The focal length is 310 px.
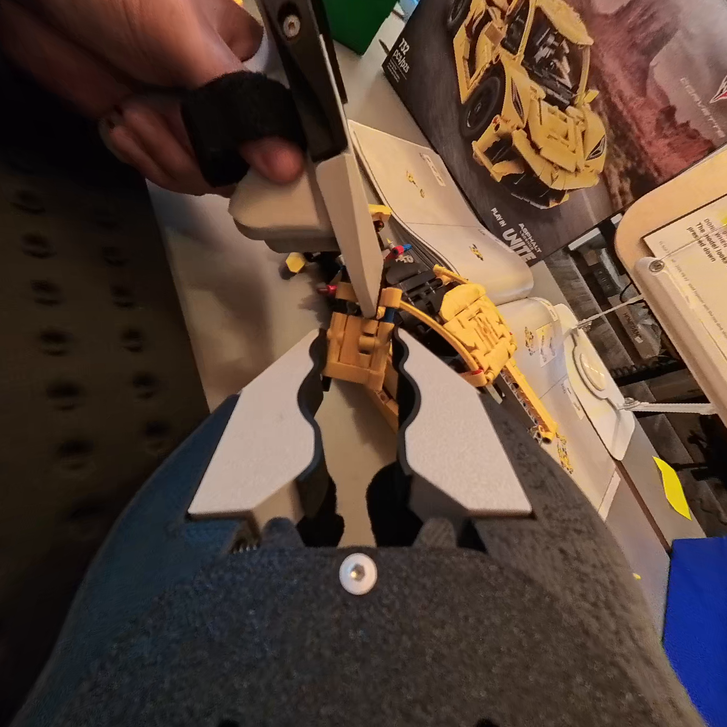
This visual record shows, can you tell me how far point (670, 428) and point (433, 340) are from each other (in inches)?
143.58

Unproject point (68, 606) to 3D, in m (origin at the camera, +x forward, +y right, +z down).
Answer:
(0.091, -0.088, 0.072)

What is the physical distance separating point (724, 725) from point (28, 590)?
43.7cm

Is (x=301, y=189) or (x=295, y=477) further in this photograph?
(x=301, y=189)

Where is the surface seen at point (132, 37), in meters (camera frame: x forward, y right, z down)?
(0.106, -0.080, -0.113)

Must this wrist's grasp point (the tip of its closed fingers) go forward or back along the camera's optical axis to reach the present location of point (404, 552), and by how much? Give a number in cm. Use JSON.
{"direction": "back", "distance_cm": 10.0}

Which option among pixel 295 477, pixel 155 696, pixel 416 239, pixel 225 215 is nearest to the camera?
pixel 155 696

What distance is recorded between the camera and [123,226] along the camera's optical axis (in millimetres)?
148

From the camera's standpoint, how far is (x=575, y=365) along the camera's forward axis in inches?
17.55

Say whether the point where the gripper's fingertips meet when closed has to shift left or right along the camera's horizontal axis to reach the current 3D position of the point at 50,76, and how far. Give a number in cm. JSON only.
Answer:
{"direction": "left", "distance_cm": 12.6}

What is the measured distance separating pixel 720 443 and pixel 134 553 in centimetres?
260.1

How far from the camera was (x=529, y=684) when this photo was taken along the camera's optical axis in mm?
39

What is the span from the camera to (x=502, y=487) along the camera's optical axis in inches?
2.64

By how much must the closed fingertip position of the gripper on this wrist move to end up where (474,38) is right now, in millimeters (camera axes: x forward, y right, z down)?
(235, 142, -398)

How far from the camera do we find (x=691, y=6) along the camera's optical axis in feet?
0.94

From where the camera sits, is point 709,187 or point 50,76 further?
point 709,187

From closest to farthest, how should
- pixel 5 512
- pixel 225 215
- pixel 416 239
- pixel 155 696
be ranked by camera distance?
pixel 155 696 < pixel 5 512 < pixel 225 215 < pixel 416 239

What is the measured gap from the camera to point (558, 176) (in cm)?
38.7

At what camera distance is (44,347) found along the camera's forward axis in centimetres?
11.1

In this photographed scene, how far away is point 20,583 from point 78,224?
0.14m

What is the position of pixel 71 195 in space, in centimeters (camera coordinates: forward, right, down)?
(13.7, -13.1, -7.5)

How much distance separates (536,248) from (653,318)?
3927 millimetres

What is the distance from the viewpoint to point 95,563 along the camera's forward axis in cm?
5.4

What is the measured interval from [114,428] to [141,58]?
13.6 cm

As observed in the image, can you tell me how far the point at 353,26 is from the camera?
1.334 feet

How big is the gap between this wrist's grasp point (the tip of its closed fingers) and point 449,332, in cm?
6.1

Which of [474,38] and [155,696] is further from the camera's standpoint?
[474,38]
